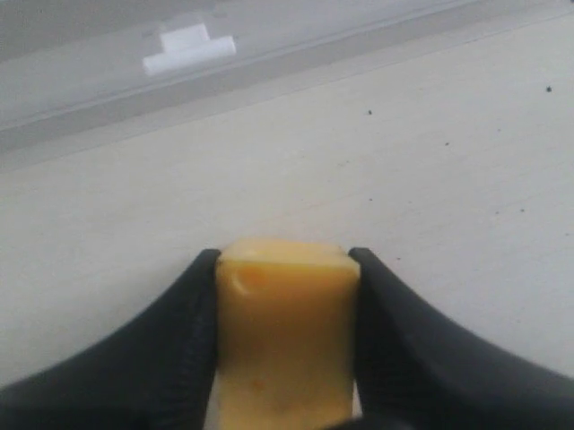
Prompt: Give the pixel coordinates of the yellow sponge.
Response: (x=285, y=331)

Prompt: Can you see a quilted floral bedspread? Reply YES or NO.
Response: NO

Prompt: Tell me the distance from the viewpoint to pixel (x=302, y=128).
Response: approximately 17.2 centimetres

